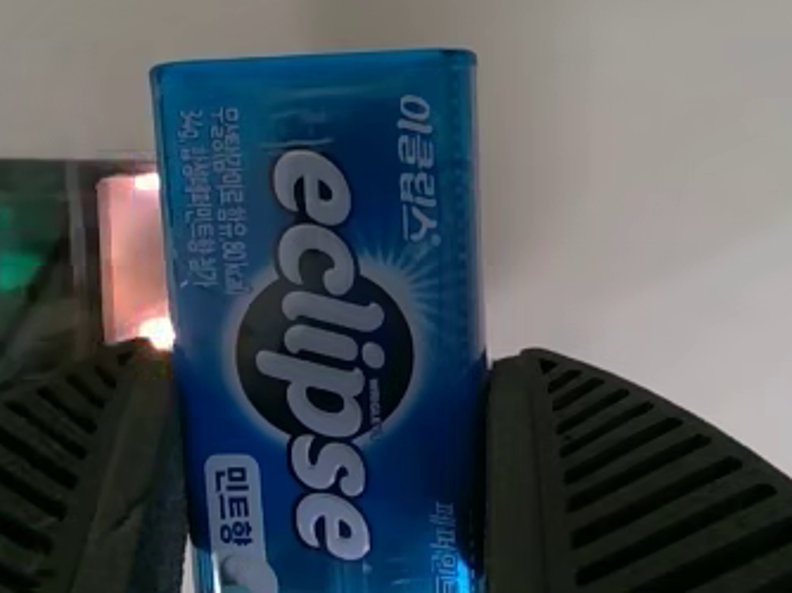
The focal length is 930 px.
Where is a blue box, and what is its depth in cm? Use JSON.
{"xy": [318, 171], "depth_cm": 10.7}
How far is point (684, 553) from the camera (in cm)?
8.2
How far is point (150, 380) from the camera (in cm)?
11.1
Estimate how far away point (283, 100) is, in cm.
10.6
